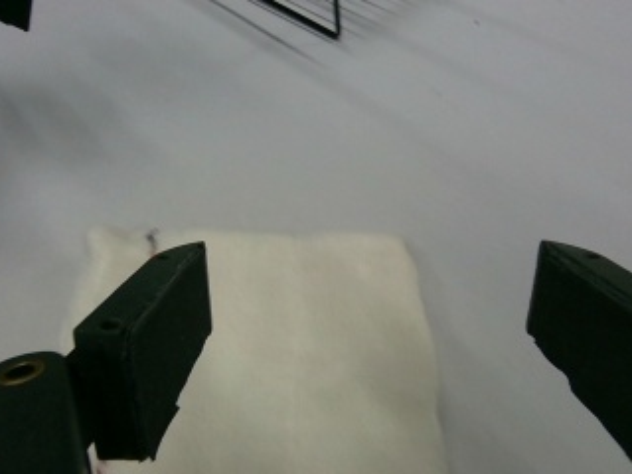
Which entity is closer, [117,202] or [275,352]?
[275,352]

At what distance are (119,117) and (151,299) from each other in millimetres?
225

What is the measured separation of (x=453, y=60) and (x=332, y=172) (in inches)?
4.64

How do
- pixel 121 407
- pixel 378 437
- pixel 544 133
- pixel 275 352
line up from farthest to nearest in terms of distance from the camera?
pixel 544 133
pixel 275 352
pixel 378 437
pixel 121 407

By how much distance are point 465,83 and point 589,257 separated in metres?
0.194

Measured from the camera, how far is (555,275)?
8.7 centimetres

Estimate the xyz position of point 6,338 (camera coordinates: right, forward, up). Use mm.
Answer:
(-130, 184, -43)

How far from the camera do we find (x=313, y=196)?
0.212m

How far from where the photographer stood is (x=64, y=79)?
29.4 centimetres

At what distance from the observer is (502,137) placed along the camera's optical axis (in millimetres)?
222

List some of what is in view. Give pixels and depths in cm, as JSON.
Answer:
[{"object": "cloth", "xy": [309, 346], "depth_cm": 16.8}]

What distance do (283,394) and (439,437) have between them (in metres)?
0.057

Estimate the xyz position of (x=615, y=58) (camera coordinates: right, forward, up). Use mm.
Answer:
(180, 250, 108)

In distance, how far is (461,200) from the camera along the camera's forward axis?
0.661ft

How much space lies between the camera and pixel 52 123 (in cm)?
26.7

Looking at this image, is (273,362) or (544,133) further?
(544,133)

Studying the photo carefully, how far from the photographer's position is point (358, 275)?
7.25 inches

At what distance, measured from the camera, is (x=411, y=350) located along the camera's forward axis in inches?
6.41
